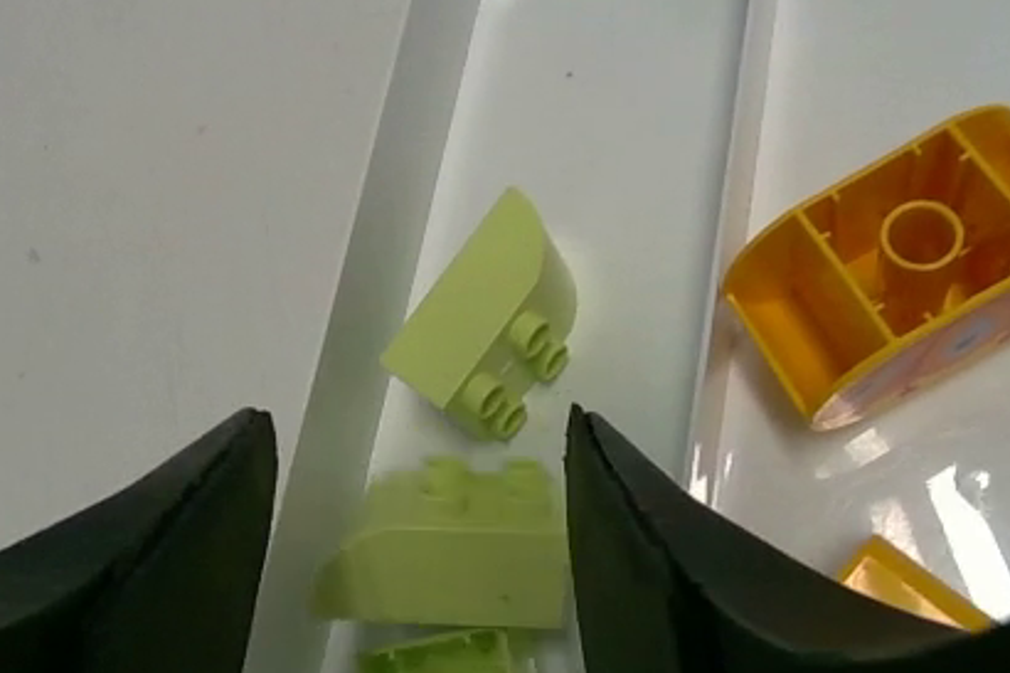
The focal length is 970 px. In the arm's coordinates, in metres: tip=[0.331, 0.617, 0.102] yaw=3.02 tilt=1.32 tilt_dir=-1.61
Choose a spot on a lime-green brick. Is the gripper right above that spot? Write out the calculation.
Lime-green brick: pixel (454, 546)
Spot straight below the gripper: (508, 510)
Gap right in the picture: about -0.010 m
Gap up in the picture: about -0.007 m
Picture right, in the arm's axes = (cos(yaw), sin(yaw)) = (cos(3.02), sin(3.02)) = (-0.993, 0.121)
Picture up, in the arm's axes = (-sin(yaw), cos(yaw)) = (-0.121, -0.993)
Move = gap right * picture right + gap up * picture up = -0.010 * (-0.993, 0.121) + (-0.007) * (-0.121, -0.993) = (0.011, 0.006) m
New position = tip + move = (0.331, 0.617) + (0.011, 0.006) = (0.342, 0.623) m
Distance to move = sqrt(0.011^2 + 0.006^2) = 0.013 m
Lined up (within 0.02 m)? 0.013 < 0.02, so yes
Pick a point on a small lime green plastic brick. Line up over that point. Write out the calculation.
Small lime green plastic brick: pixel (484, 338)
Spot straight below the gripper: (508, 510)
Gap right in the picture: about -0.002 m
Gap up in the picture: about 0.033 m
Picture right, in the arm's axes = (cos(yaw), sin(yaw)) = (cos(3.02), sin(3.02)) = (-0.993, 0.121)
Picture up, in the arm's axes = (-sin(yaw), cos(yaw)) = (-0.121, -0.993)
Move = gap right * picture right + gap up * picture up = -0.002 * (-0.993, 0.121) + 0.033 * (-0.121, -0.993) = (-0.002, -0.033) m
New position = tip + move = (0.331, 0.617) + (-0.002, -0.033) = (0.329, 0.584) m
Distance to move = sqrt((-0.002)^2 + (-0.033)^2) = 0.033 m
Already lined up (within 0.02 m)? 0.033 >= 0.02, so no
